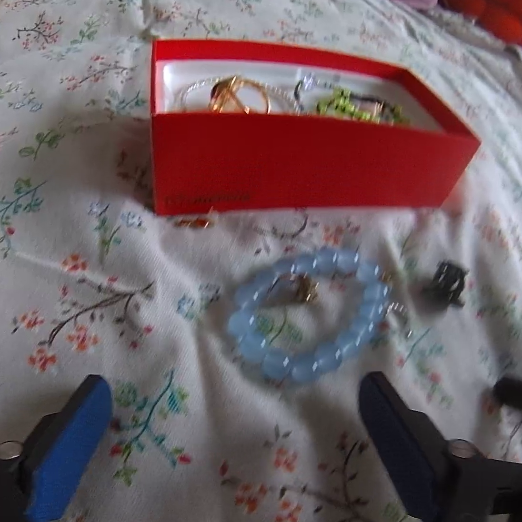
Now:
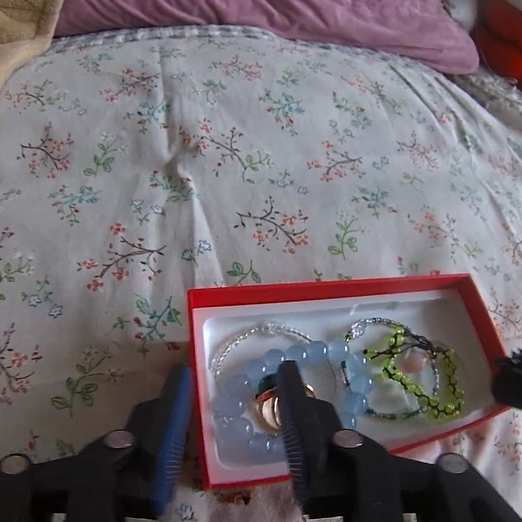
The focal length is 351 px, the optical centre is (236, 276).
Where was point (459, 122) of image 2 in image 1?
[408, 23]
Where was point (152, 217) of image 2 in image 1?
[127, 51]
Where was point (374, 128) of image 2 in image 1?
[325, 17]
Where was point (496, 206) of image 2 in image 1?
[447, 79]
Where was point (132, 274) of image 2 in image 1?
[107, 78]
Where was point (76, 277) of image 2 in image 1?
[58, 86]
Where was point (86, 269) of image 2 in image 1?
[68, 81]
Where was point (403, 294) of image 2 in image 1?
[344, 71]
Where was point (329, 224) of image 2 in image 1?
hidden
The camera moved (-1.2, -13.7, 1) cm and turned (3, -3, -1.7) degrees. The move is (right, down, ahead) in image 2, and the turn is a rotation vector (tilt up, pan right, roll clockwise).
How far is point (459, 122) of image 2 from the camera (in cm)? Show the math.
Same point in image 1: (408, 23)
Lens distortion: too large to triangulate
Depth ≈ 35.7 cm
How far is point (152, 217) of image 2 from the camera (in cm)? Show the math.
Same point in image 1: (127, 51)
Lens distortion: too large to triangulate
Depth ≈ 24.8 cm
